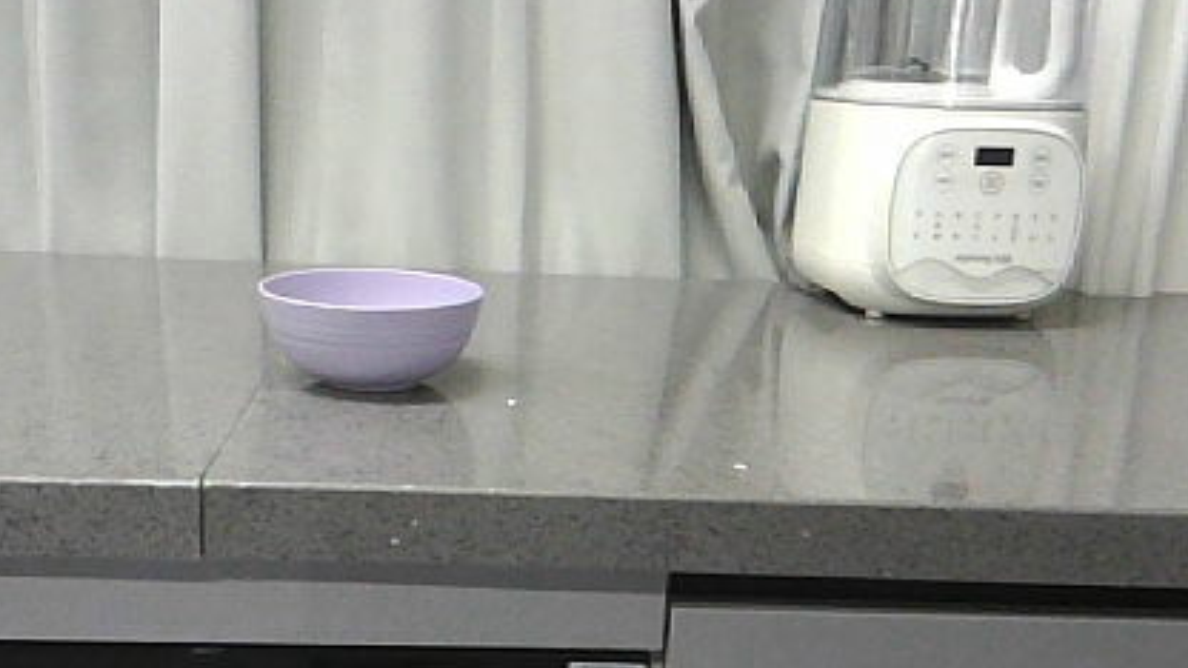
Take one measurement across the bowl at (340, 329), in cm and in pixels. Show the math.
Real span ≈ 11.6 cm
Opposite edges: (269, 329), (472, 329)
Span in pixels = 472 − 269 = 203 px
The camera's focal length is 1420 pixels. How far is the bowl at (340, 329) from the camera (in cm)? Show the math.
Depth = focal length × real span / span in pixels = 1420 × 11.6 / 203 = 81.1 cm
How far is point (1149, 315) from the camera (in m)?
1.193
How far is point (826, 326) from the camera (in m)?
1.096
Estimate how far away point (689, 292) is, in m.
1.225
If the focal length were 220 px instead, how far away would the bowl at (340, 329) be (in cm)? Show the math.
Depth = focal length × real span / span in pixels = 220 × 11.6 / 203 = 12.6 cm
